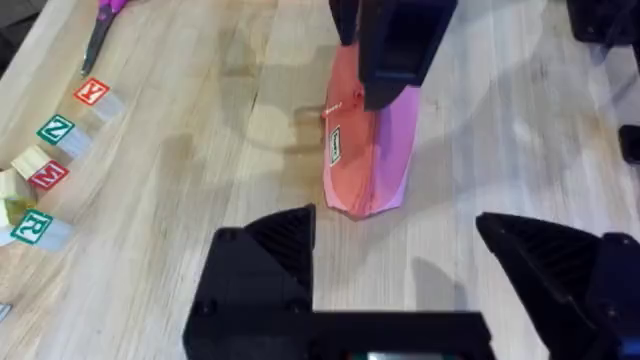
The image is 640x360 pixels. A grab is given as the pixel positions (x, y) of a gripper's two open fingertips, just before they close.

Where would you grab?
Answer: [[83, 123], [117, 84]]

